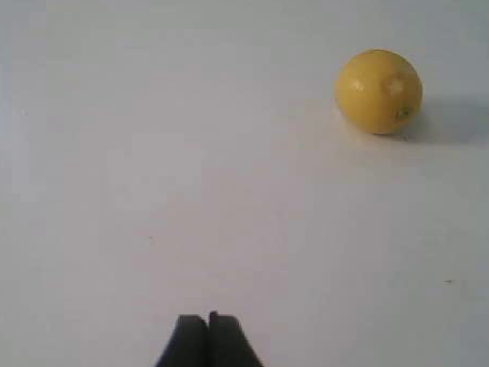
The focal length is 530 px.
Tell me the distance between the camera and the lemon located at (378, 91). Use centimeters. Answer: 37.3
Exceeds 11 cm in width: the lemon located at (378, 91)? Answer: Nope.
